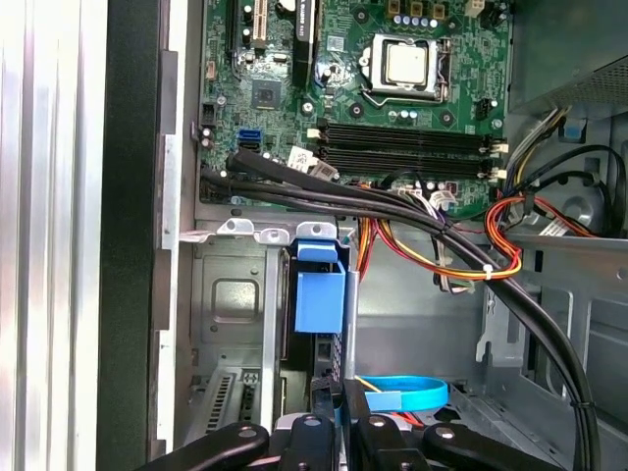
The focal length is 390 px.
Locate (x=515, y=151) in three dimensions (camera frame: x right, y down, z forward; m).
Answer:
(0.168, -0.074, 0.321)

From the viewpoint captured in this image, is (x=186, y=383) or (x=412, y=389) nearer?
(x=412, y=389)

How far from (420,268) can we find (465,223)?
53 mm

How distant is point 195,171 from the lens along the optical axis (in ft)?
0.978

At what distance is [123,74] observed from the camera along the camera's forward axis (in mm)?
140

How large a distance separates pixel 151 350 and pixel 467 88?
0.303 meters

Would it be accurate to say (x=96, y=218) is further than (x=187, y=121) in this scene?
Yes

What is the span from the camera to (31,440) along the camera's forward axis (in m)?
0.308

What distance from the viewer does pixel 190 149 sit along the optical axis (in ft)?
0.891

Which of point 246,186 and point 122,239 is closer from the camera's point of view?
point 122,239

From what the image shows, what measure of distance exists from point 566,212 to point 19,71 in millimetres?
465

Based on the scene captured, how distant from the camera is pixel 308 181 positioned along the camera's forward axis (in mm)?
235

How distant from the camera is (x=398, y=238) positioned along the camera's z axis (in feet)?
1.054

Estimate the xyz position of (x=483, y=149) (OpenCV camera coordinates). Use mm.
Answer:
(136, -73, 311)

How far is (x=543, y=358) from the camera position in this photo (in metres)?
0.327

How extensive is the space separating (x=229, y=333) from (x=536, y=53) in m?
0.327

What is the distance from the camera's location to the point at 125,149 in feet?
0.462

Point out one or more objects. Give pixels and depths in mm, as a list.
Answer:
- motherboard (363, 87): 306 mm
- disk (316, 324): 168 mm
